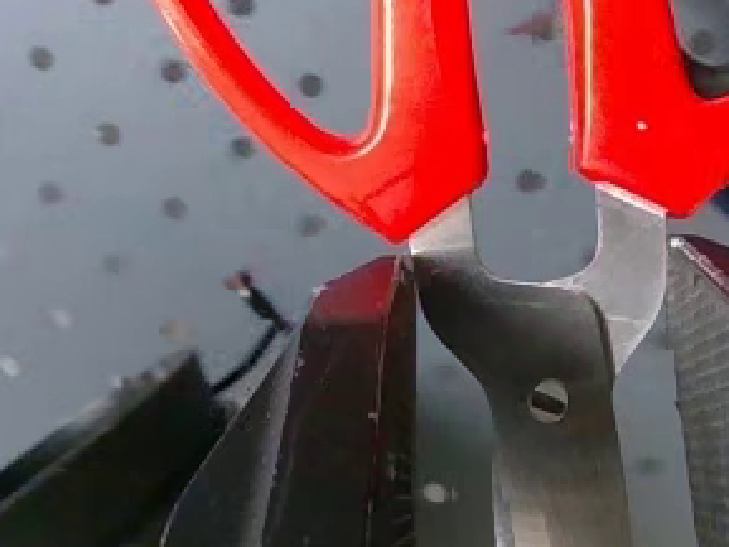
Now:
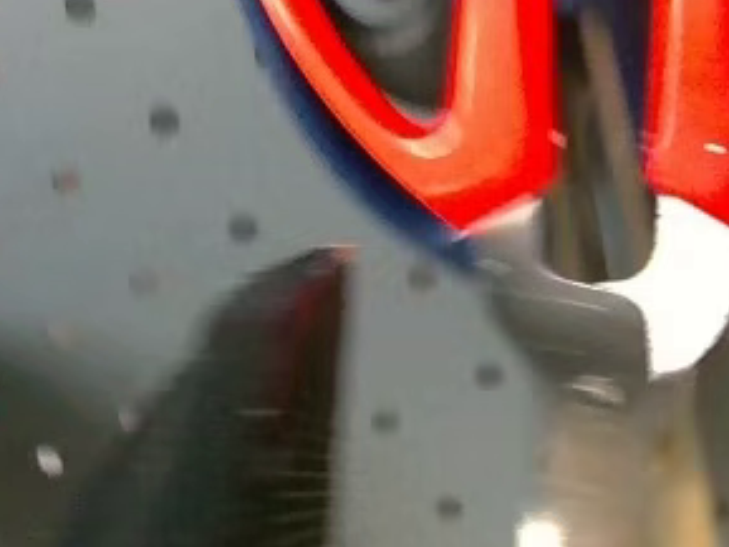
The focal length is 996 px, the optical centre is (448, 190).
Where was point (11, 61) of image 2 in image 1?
hidden
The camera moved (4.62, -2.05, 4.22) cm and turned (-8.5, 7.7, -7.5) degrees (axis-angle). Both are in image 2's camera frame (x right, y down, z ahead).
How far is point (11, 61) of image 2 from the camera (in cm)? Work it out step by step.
Same point in image 1: hidden, so can't triangulate
Depth ≈ 17.5 cm
